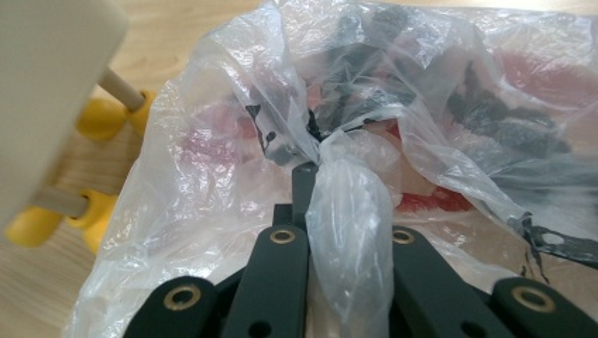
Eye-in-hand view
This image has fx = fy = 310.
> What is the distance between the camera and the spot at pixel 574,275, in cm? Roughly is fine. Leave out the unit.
10
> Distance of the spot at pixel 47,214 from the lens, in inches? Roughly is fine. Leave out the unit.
8
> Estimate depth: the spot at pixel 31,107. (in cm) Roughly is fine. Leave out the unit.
13
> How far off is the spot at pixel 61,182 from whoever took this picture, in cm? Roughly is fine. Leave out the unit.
25
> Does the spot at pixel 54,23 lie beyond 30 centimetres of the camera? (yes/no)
no
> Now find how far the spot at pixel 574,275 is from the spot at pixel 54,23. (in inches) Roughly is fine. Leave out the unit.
9
